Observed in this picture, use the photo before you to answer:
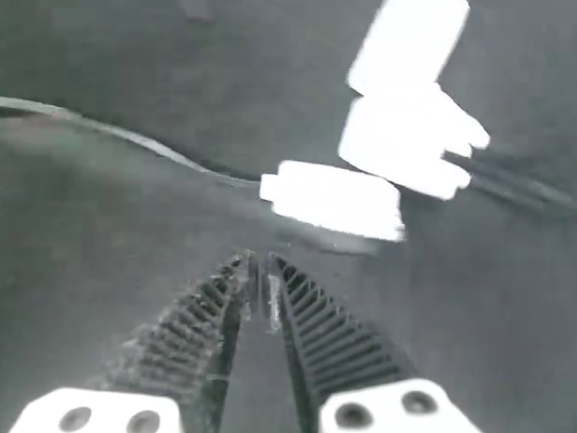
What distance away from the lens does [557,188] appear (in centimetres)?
22.5

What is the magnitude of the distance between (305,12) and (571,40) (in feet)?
0.441

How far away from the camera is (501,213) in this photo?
22.5 centimetres

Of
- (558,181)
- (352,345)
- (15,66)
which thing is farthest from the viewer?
(558,181)

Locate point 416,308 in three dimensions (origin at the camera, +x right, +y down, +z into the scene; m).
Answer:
(0.069, 0.049, 0.230)

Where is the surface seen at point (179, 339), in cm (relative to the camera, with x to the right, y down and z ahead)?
(-2.4, 2.7, 9.4)

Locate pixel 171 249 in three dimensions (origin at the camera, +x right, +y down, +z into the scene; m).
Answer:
(-0.058, 0.016, 0.209)

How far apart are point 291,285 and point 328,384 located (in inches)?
1.41

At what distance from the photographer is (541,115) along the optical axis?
216 millimetres

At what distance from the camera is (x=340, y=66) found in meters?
0.199

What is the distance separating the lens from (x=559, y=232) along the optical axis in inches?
9.09

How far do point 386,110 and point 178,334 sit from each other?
0.149 metres

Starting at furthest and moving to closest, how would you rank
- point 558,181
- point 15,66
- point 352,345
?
1. point 558,181
2. point 15,66
3. point 352,345

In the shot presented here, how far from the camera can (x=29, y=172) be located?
0.194 m

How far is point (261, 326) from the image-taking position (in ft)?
0.730

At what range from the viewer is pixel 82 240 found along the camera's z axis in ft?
0.667

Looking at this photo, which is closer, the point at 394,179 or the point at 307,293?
the point at 307,293

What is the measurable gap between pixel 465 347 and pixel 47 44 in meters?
0.259

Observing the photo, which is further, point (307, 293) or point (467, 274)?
point (467, 274)

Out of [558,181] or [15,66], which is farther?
[558,181]

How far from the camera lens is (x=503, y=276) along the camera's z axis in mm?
232

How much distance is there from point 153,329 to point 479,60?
19.4 cm

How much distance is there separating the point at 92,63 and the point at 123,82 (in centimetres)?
1.5
